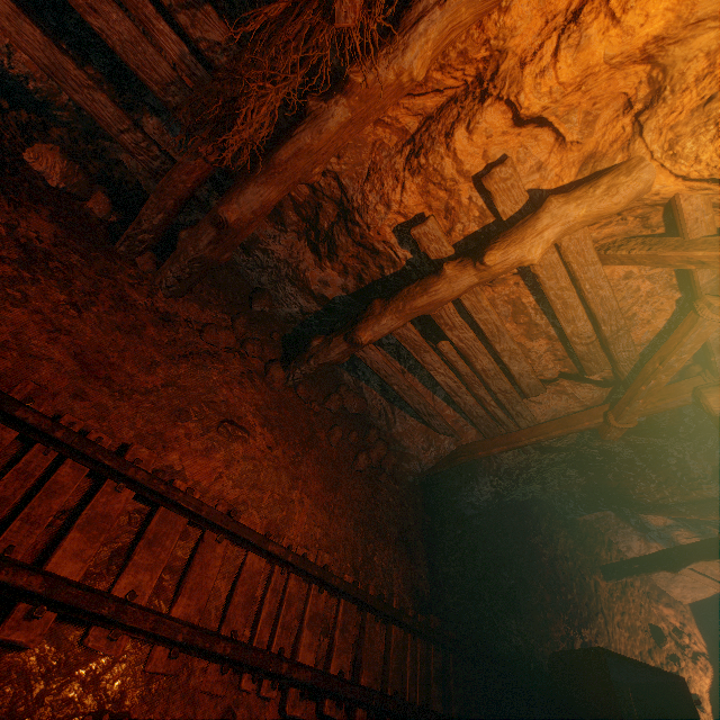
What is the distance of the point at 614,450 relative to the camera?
5.59 m

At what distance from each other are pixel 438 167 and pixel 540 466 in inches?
200

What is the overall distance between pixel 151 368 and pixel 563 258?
3800mm

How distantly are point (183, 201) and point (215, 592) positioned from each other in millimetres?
3156

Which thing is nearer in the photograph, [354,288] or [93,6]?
[93,6]

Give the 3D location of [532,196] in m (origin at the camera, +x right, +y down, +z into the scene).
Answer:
(1.42, -1.35, 2.96)

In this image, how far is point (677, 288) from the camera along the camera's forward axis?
11.5 ft

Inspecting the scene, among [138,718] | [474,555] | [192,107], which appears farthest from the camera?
[474,555]

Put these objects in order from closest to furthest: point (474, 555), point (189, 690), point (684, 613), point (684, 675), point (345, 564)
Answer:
1. point (189, 690)
2. point (345, 564)
3. point (474, 555)
4. point (684, 675)
5. point (684, 613)

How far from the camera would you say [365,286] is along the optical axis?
407cm

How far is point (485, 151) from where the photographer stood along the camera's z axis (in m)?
2.76

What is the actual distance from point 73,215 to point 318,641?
433cm

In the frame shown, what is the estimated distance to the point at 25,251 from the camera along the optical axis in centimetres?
264

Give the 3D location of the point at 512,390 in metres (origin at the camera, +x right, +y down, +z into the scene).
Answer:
(1.89, 0.38, 4.45)

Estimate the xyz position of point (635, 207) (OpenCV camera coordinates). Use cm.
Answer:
(221, -123, 290)

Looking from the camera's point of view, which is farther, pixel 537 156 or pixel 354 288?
pixel 354 288

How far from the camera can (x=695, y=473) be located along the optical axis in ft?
18.6

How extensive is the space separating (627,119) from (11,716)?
4.99 metres

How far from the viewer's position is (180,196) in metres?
2.95

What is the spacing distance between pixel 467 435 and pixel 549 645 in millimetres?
3574

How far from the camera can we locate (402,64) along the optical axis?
7.04 feet

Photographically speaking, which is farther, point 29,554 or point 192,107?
point 192,107

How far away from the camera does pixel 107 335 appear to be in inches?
113
